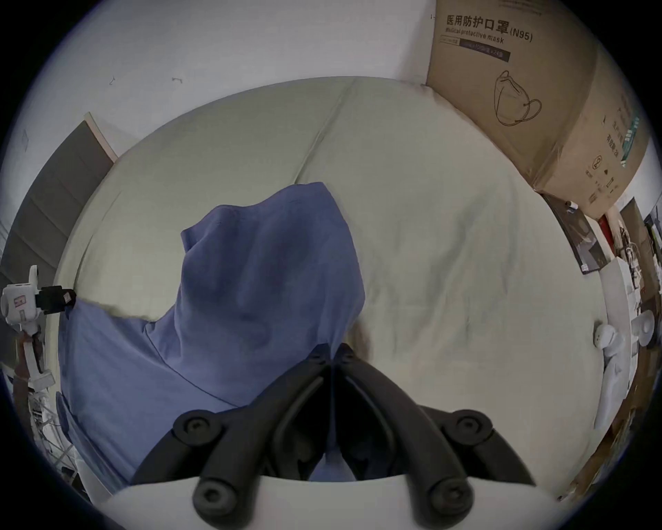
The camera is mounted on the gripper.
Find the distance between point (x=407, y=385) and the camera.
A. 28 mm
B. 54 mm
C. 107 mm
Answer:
C.
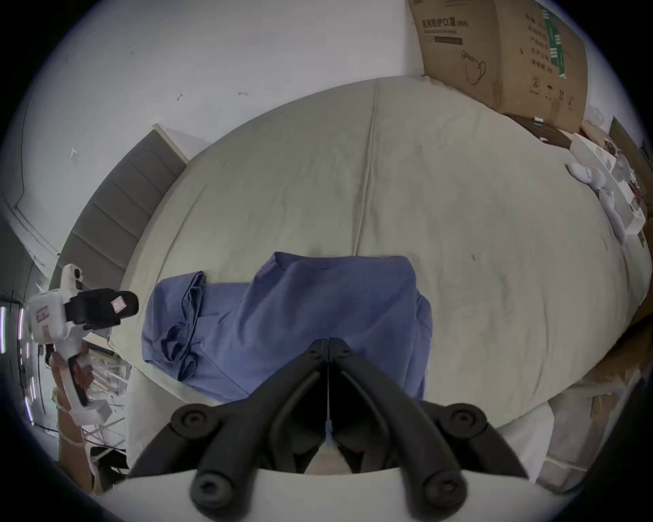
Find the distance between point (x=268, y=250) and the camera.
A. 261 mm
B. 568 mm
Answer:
A.
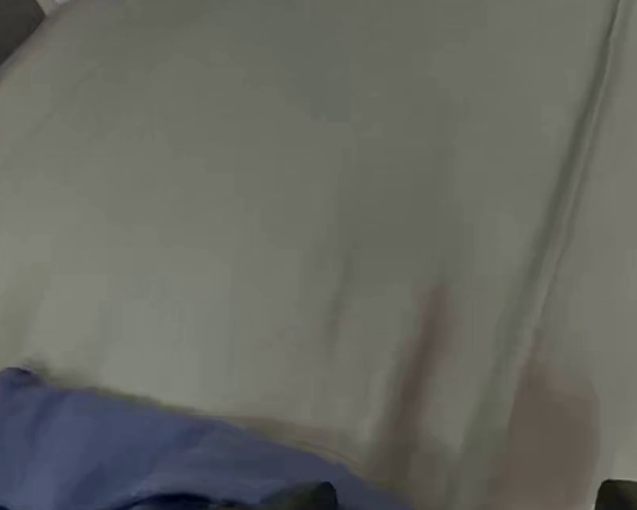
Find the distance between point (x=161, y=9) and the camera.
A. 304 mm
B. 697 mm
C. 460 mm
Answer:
C.
